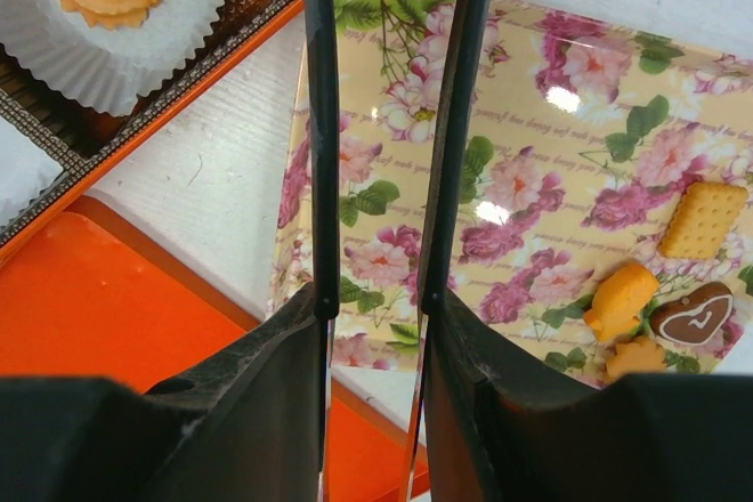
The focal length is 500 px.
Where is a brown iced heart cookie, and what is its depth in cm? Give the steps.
Location: (688, 318)
Opposite edges: (660, 335), (732, 301)
Size in the image = sqrt((732 - 660)^2 + (335 - 301)^2) = 80 px
Real size: about 4.8 cm
Distance = focal length * real size / size in the image = 500 * 4.8 / 80 = 30.0 cm
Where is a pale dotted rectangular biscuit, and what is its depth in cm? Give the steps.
Location: (712, 204)
Opposite edges: (683, 258), (723, 184)
Size in the image = sqrt((723 - 683)^2 + (258 - 184)^2) = 84 px
Real size: about 4.6 cm
Distance = focal length * real size / size in the image = 500 * 4.6 / 84 = 27.4 cm
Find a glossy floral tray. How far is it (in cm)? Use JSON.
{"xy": [621, 114], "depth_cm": 24.1}
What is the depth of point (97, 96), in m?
0.19
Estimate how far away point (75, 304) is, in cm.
27.7
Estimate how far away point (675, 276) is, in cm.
30.0
